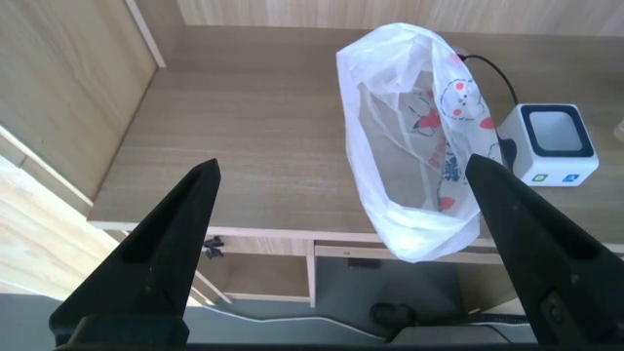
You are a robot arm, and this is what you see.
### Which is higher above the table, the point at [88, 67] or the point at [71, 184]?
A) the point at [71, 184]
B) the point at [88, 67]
B) the point at [88, 67]

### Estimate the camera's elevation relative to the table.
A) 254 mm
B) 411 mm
B) 411 mm

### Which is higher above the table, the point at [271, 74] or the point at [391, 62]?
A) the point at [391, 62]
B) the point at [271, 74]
A) the point at [391, 62]

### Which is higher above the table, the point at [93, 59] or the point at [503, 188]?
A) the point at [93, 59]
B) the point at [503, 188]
B) the point at [503, 188]

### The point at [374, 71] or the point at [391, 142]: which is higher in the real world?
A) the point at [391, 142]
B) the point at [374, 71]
B) the point at [374, 71]

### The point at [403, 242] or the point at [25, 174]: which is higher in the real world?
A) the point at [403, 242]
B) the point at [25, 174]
B) the point at [25, 174]

